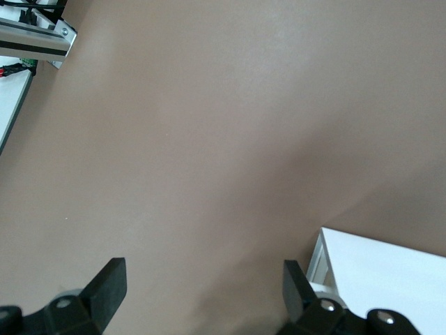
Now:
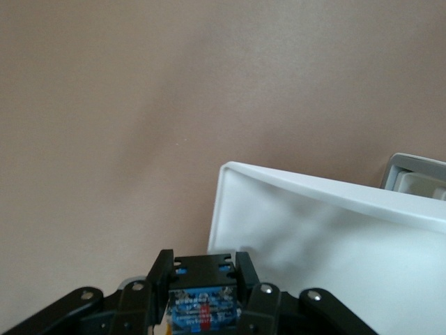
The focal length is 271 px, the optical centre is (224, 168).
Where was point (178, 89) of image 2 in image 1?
[198, 186]
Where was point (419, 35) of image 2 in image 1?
[334, 165]
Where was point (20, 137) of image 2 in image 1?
[101, 206]
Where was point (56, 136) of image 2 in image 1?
[124, 207]
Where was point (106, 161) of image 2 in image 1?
[155, 222]
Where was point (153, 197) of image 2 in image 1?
[185, 243]
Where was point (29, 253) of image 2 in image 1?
hidden
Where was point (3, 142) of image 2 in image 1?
[90, 209]
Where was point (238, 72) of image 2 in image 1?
[233, 178]
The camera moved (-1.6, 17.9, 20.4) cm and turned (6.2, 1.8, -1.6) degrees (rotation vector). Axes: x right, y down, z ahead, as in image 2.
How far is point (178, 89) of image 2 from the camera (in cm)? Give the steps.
Match in image 1: (198, 186)
Lens distortion: small
With the camera's turn undone = (198, 186) rotated by (-6.2, -1.8, 1.6) degrees = (188, 215)
Parallax in y = 215 - 89 = 126 px
Pixels from centre = 215 - 168 = 47 px
Depth = (focal length * move down - pixels from centre * move ahead) / parallax = (271 * 17.9 - 47 * 20.4) / 126 = (4850.9 - 958.8) / 126 = 3892.1 / 126 = 30.9 cm
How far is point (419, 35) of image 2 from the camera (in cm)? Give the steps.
Match in image 1: (334, 165)
Lens distortion: small
With the camera's turn undone = (334, 165) rotated by (-6.2, -1.8, 1.6) degrees = (324, 197)
Parallax in y = 197 - 35 = 162 px
Pixels from centre = 197 - 168 = 29 px
Depth = (focal length * move down - pixels from centre * move ahead) / parallax = (271 * 17.9 - 29 * 20.4) / 162 = (4850.9 - 591.6) / 162 = 4259.3 / 162 = 26.3 cm
